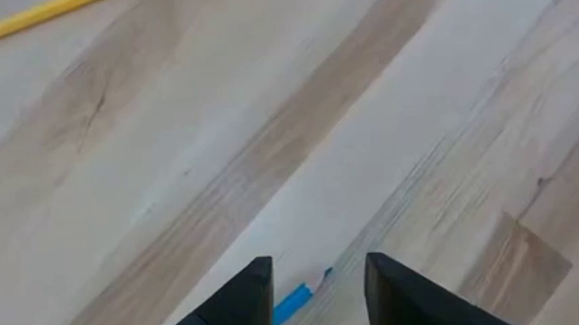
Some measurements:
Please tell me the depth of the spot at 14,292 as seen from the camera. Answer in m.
About 0.207 meters.
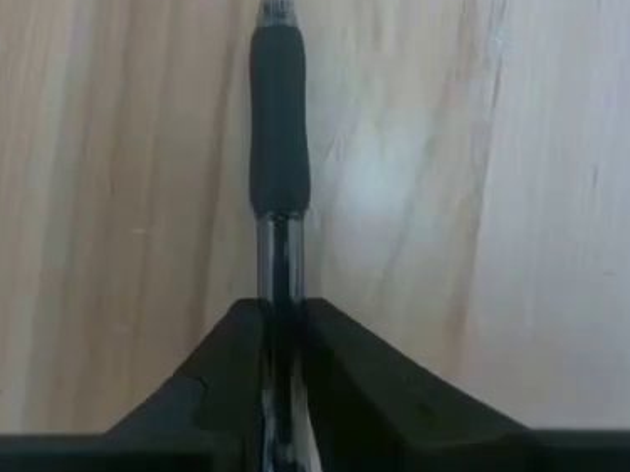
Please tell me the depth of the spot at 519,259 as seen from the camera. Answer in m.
About 0.110 meters.
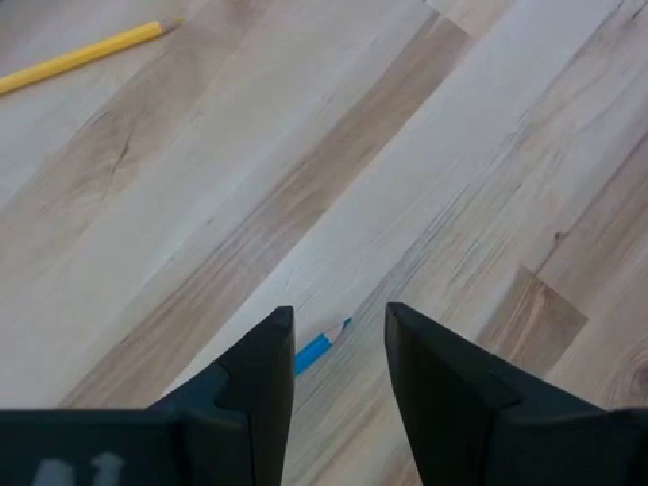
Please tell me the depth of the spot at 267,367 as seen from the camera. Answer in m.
About 0.071 meters.
